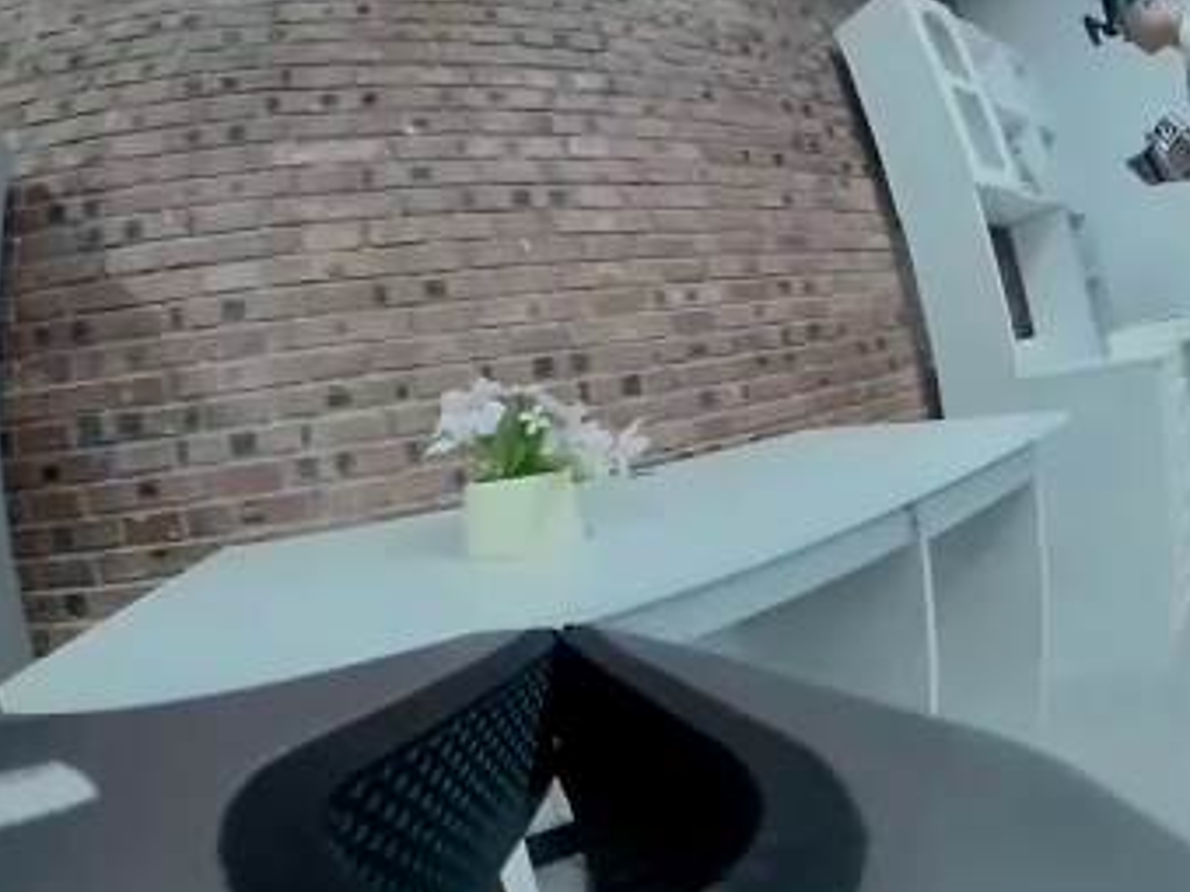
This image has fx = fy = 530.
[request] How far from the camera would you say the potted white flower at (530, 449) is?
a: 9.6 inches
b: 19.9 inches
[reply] b: 19.9 inches
